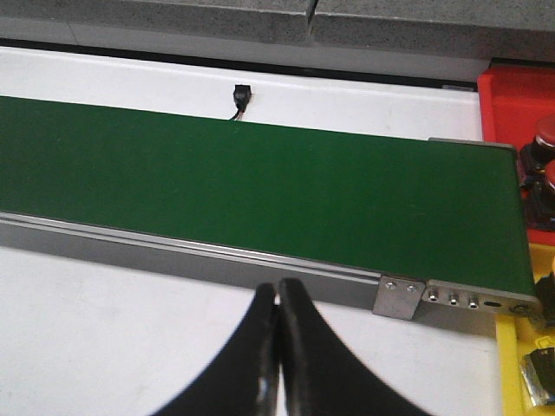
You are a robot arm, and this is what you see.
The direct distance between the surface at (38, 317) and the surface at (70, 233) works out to 8.6 cm.
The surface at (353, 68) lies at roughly 56.9 cm from the camera.
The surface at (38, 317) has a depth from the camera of 39.7 cm.
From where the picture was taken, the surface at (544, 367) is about 31.0 cm away.
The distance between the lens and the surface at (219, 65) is 61.7 cm.
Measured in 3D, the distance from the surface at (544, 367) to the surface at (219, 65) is 51.7 cm.
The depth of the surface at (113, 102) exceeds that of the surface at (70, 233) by 19.8 cm.
